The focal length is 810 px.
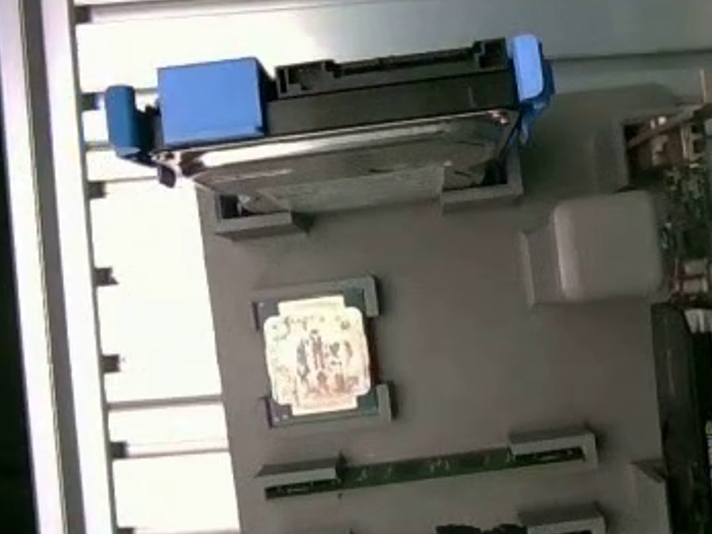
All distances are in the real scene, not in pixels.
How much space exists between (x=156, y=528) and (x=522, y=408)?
177mm

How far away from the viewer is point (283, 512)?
14.22 inches

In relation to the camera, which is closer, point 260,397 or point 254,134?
point 254,134

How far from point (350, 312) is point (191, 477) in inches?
4.30

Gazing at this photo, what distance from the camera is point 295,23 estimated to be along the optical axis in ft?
1.237

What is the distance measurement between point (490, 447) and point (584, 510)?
5.0 centimetres

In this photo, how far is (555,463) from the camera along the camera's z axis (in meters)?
0.329

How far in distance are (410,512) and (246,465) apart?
3.01 inches

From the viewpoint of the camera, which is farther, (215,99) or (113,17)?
(113,17)

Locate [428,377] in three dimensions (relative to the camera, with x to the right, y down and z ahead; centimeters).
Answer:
(3.3, 4.9, 35.6)

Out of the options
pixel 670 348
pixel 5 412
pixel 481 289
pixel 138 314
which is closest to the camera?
pixel 670 348

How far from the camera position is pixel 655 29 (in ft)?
1.185

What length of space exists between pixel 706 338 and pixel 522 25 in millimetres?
171

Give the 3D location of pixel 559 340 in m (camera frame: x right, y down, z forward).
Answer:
(0.091, 0.033, 0.351)

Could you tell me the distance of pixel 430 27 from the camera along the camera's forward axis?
0.371 metres

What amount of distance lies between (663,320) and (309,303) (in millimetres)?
147

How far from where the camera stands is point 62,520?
0.378 meters

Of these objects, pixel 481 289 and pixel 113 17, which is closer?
pixel 481 289

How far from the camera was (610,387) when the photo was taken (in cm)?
34.8

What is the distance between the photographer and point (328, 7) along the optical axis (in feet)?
1.234

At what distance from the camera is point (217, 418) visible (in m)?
0.373

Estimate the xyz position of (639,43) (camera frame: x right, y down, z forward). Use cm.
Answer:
(13.0, -10.2, 36.2)

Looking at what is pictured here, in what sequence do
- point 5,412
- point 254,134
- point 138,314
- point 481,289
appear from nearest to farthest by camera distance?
point 254,134, point 481,289, point 138,314, point 5,412
